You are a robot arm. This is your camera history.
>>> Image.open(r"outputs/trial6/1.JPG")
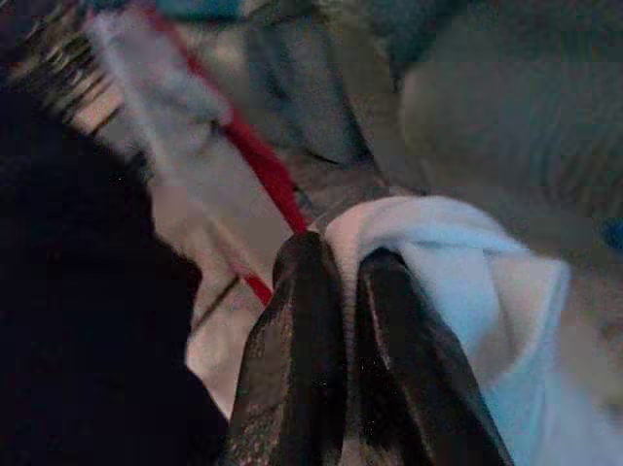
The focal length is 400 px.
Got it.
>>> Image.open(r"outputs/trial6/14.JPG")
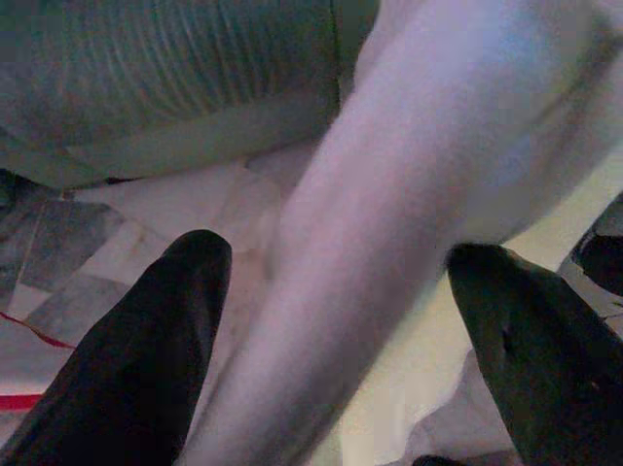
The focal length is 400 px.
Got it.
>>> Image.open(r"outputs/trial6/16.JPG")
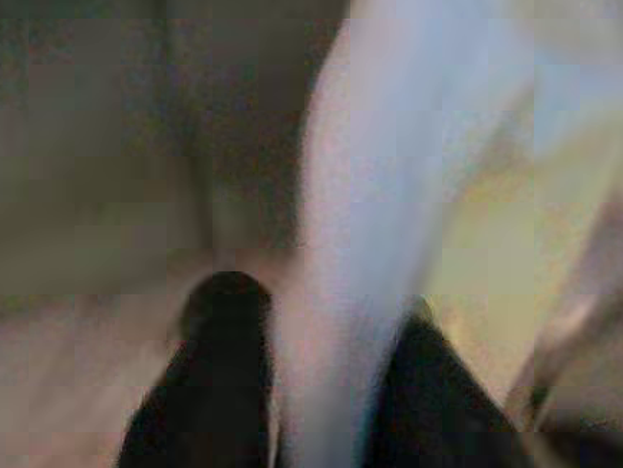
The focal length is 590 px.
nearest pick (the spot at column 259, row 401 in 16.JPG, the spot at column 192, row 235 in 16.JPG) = The spot at column 259, row 401 in 16.JPG.
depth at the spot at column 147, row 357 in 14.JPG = 2.3 in.
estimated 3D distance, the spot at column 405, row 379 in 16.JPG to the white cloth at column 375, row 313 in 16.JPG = 0.3 in.
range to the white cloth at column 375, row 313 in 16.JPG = 2.6 in.
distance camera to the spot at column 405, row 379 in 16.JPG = 2.5 in.
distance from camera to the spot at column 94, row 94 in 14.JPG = 21.0 in.
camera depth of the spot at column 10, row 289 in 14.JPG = 33.2 in.
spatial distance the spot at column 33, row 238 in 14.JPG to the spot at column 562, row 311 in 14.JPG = 41.6 in.
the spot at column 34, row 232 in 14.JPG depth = 34.9 in.
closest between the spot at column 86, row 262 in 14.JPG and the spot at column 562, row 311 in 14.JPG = The spot at column 562, row 311 in 14.JPG.
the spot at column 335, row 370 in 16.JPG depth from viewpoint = 2.5 in.
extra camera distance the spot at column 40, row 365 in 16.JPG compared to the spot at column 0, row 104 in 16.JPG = 10.6 in.
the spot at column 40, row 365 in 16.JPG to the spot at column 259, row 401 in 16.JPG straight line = 33.3 in.
